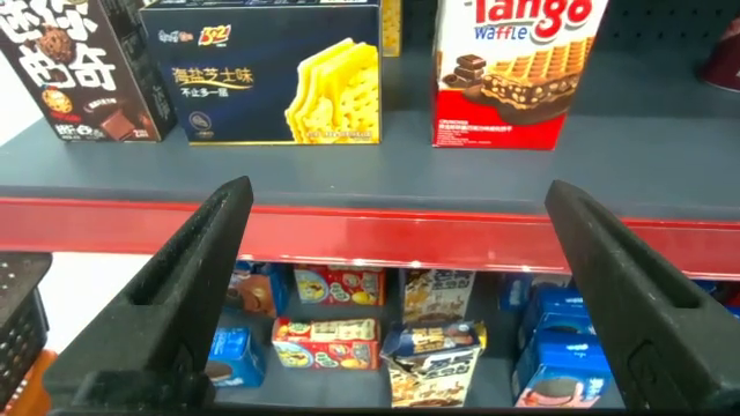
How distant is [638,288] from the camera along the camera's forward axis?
0.08m

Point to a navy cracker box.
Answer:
(279, 75)

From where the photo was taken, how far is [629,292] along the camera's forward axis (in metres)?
0.08

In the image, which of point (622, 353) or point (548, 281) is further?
point (548, 281)

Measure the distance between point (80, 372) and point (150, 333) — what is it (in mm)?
11

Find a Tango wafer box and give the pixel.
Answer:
[515, 69]

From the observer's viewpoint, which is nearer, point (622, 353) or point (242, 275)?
point (622, 353)

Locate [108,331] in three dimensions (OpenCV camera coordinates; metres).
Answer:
(-0.049, 0.022, 0.069)

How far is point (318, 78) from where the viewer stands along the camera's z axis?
0.745ft

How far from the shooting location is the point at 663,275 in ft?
0.27

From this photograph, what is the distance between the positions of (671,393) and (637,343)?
0.43 inches

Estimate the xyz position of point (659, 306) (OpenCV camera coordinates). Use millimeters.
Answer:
(58, 19, 75)

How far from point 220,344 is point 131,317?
15.80 inches

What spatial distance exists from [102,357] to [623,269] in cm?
10.7

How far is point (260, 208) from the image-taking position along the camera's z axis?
0.22m

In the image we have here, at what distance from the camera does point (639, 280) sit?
82mm

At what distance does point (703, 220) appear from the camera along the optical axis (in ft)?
0.69

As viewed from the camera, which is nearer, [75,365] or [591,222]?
[75,365]

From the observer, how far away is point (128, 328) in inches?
2.76
